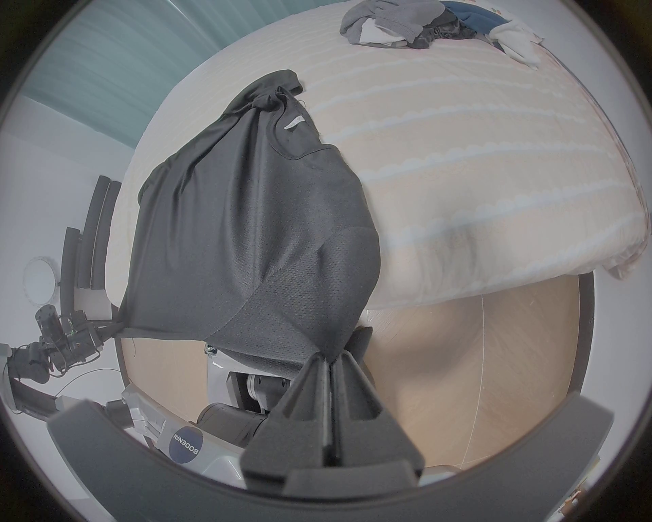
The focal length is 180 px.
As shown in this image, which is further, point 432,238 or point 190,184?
point 190,184

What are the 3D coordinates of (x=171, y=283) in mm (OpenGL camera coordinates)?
(-267, -38, -245)

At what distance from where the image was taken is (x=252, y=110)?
0.24m

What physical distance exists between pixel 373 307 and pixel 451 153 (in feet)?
0.67

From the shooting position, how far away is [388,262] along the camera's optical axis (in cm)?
16.9

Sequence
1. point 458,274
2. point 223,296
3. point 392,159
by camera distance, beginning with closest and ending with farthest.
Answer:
point 458,274
point 392,159
point 223,296

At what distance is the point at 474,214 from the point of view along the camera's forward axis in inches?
5.80

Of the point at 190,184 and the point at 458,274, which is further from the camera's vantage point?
the point at 190,184

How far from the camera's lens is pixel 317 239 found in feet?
0.56

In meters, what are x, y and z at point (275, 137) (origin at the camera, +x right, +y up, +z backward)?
(-0.070, 0.172, -0.210)

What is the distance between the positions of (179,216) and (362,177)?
31.9cm

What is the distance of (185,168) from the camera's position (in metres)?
0.27

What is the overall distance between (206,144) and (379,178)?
1.101ft

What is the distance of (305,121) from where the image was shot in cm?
20.9

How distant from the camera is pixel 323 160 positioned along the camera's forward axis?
7.11 inches

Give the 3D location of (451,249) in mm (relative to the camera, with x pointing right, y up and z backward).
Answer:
(125, 12, -152)

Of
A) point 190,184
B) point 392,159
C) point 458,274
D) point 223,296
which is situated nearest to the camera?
point 458,274

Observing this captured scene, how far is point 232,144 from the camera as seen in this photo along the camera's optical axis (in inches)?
9.30

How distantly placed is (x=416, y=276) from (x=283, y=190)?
0.555 feet

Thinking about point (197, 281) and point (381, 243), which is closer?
point (381, 243)

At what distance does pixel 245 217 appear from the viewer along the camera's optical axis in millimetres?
200

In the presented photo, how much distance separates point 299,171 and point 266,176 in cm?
4.1

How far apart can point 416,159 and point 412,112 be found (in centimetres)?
8.5
